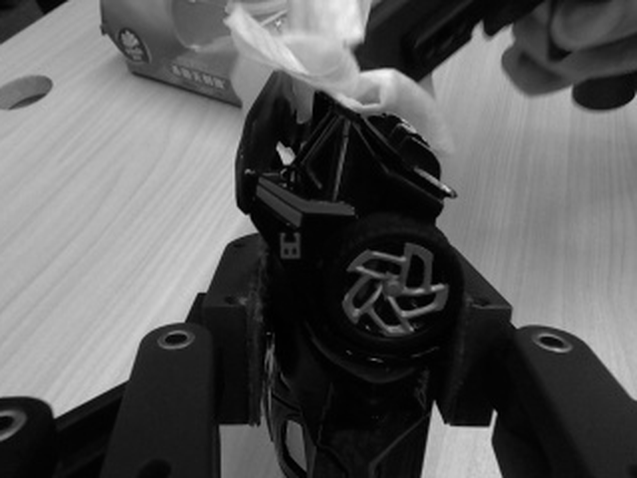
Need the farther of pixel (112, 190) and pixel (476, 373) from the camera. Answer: pixel (112, 190)
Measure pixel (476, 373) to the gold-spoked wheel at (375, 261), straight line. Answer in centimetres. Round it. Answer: 3 centimeters
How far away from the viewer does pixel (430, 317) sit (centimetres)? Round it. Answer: 8 centimeters
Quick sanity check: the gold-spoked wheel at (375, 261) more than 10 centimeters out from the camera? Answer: no
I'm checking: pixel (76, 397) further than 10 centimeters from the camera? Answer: yes
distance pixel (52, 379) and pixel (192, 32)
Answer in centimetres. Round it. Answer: 23 centimeters
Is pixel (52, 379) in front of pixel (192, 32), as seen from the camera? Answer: yes
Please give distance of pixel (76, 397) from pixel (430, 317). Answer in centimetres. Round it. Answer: 18 centimeters
